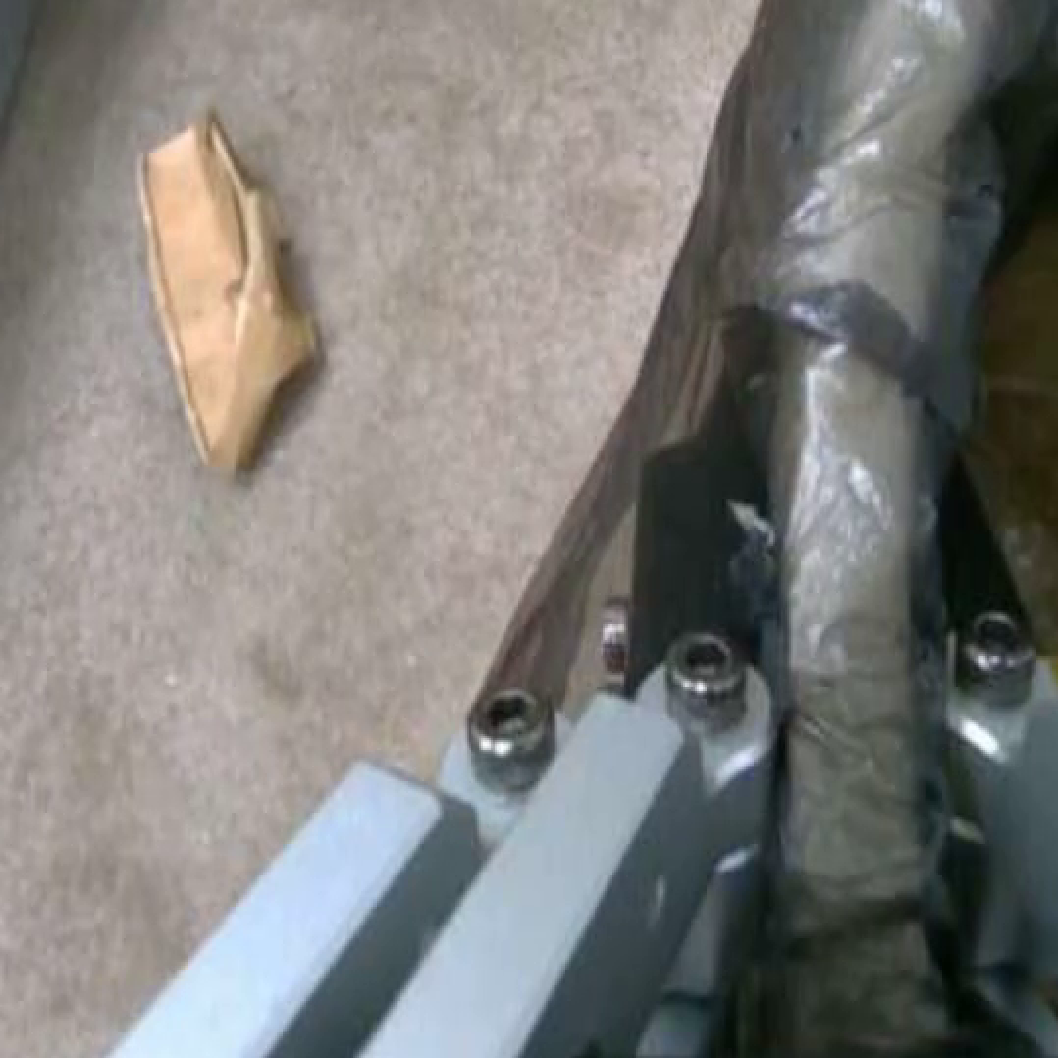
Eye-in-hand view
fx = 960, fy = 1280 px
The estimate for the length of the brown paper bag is 7.3 inches.
